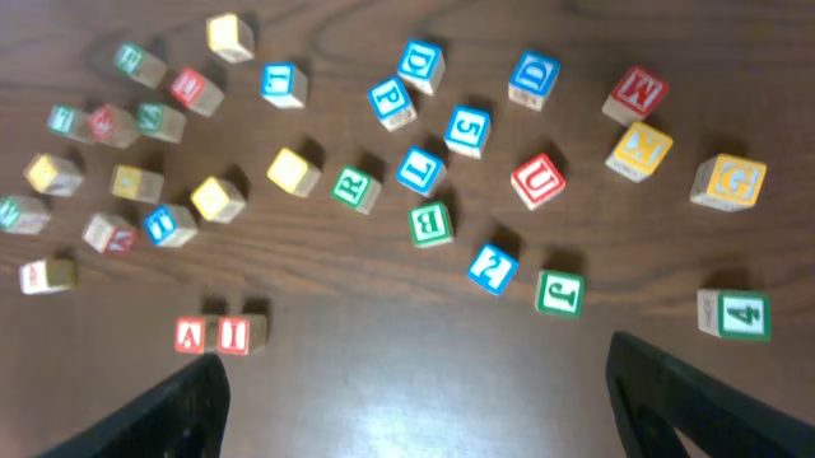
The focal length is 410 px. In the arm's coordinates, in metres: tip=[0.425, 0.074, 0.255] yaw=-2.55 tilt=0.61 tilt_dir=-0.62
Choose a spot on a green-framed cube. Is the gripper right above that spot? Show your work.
Green-framed cube: at (562, 286)
Where the gripper would land: (478, 311)
Error right in the image ≈ 0.063 m
Error up in the image ≈ 0.020 m
Image right, in the arm's axes = (cos(yaw), sin(yaw)) = (cos(-2.55), sin(-2.55)) = (-0.830, -0.558)
Image up, in the arm's axes = (-sin(yaw), cos(yaw)) = (0.558, -0.830)
Move = error right × image right + error up × image up = 0.063 × (-0.830, -0.558) + 0.020 × (0.558, -0.830) = (-0.041, -0.052) m
New position = tip + move = (0.425, 0.074) + (-0.041, -0.052) = (0.384, 0.022) m
Distance to move = √((-0.041)² + (-0.052)²) = 0.066 m
Lined up (within 0.02 m)? 0.066 ≥ 0.02, so no
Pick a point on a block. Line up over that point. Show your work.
Block: at (729, 180)
Where the gripper would land: (478, 311)
Error right in the image ≈ 0.176 m
Error up in the image ≈ 0.095 m
Image right, in the arm's axes = (cos(yaw), sin(yaw)) = (cos(-2.55), sin(-2.55)) = (-0.830, -0.558)
Image up, in the arm's axes = (-sin(yaw), cos(yaw)) = (0.558, -0.830)
Move = error right × image right + error up × image up = 0.176 × (-0.830, -0.558) + 0.095 × (0.558, -0.830) = (-0.093, -0.177) m
New position = tip + move = (0.425, 0.074) + (-0.093, -0.177) = (0.332, -0.103) m
Distance to move = √((-0.093)² + (-0.177)²) = 0.200 m
Lined up before moving (within 0.02 m)? 0.200 ≥ 0.02, so no
